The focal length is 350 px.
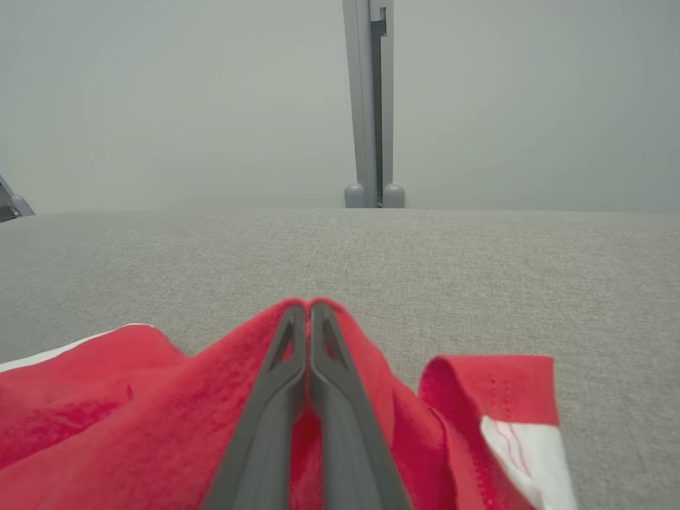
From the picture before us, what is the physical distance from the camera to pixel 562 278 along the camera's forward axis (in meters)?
0.25

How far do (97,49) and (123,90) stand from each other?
0.255 ft

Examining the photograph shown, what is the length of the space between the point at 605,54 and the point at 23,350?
0.72 meters

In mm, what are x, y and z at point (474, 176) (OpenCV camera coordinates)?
(227, -133, 637)

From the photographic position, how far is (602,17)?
0.48 meters

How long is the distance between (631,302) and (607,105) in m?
0.43

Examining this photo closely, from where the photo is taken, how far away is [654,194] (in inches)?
23.26

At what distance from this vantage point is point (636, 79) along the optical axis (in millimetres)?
510

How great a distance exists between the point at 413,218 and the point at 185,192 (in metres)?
0.62

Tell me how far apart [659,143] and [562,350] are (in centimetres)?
52.9

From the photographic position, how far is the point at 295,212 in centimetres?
37.7

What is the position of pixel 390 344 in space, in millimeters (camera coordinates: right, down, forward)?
(30, 54, 210)

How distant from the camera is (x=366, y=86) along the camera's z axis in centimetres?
59.5

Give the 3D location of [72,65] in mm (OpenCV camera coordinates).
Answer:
(-527, -378, 653)

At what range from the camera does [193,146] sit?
0.71 metres

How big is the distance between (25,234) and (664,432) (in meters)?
0.63

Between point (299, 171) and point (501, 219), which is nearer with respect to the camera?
point (501, 219)

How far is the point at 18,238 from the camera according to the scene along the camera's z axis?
16.12 inches

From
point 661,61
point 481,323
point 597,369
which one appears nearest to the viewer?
point 597,369

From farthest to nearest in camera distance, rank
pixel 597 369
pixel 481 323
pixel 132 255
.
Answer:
pixel 132 255 → pixel 481 323 → pixel 597 369

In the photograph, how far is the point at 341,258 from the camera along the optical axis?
28.9 cm

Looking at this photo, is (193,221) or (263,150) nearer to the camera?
(193,221)

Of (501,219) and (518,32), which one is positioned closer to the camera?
(501,219)
